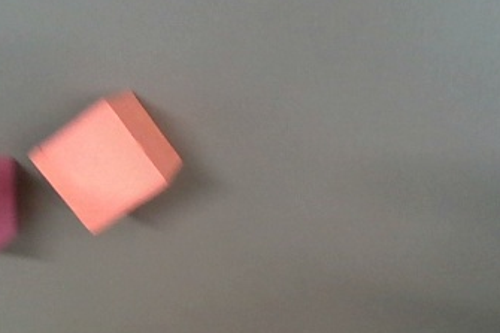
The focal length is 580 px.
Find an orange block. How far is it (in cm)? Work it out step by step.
Location: (105, 162)
Edges: (62, 196), (156, 126)
Size in the image = √((156 − 62)² + (196 − 126)²) = 117 px
True size ≈ 7.6 cm
Depth = focal length × true size ÷ size in the image = 580 × 7.6 ÷ 117 = 37.7 cm
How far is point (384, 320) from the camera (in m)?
0.429
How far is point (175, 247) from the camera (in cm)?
42.5
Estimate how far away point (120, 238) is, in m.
0.426
